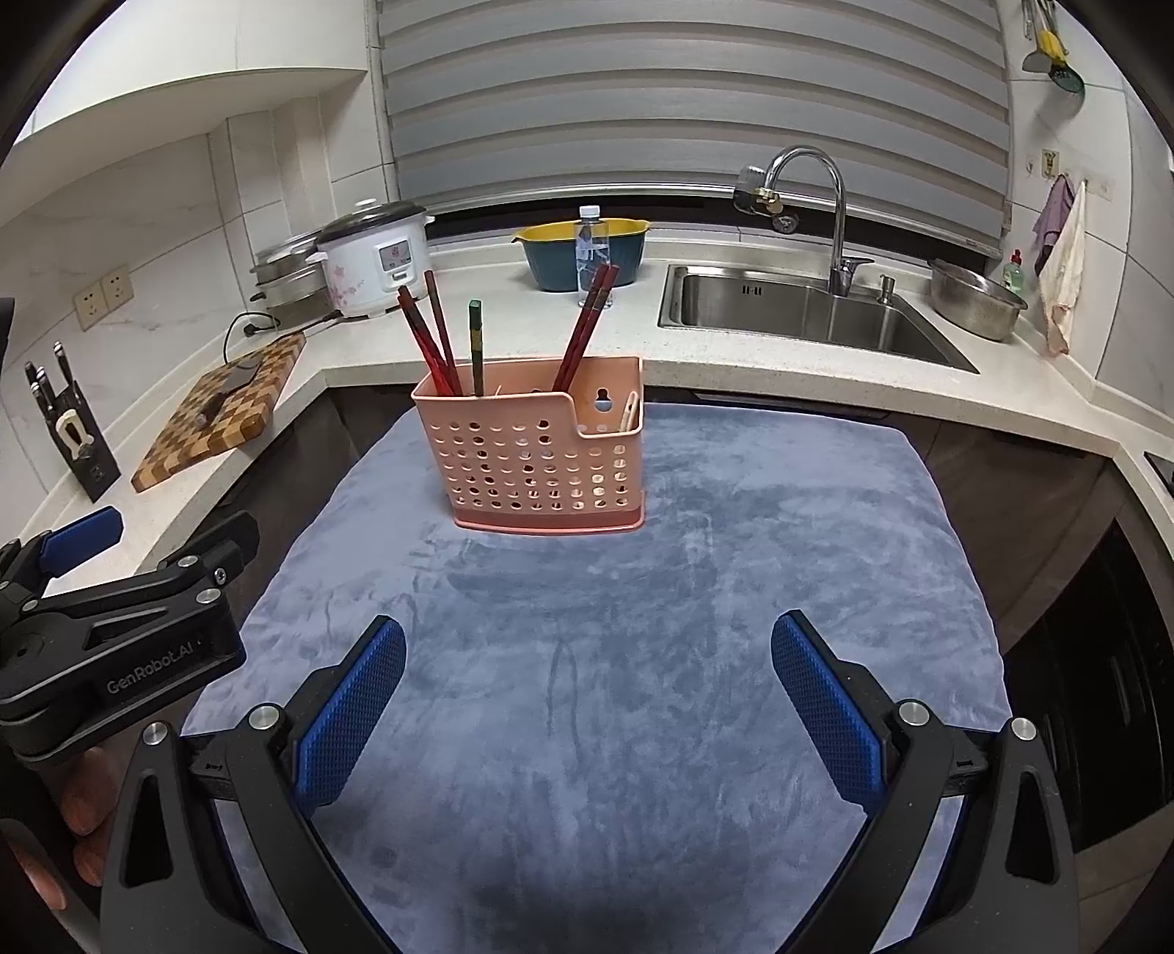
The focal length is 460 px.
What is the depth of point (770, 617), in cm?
31.6
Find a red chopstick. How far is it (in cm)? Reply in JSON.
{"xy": [577, 352], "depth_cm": 34.5}
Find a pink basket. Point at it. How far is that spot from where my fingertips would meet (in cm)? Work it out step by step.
Where the fingertips would meet: pixel (594, 619), depth ≈ 12.9 cm
Pink basket: pixel (527, 459), depth ≈ 36.3 cm
Ahead = object depth - fingertip depth = 36.3 - 12.9 = 23.4 cm
Right of the fingertips ≈ -5.1 cm
Down from the fingertips ≈ -6.4 cm
Total distance = sqrt(ahead^2 + right^2 + down^2) = sqrt(23.4^2 + (-5.1)^2 + (-6.4)^2) = 24.8 cm
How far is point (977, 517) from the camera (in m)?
0.608
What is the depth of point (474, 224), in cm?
106.6
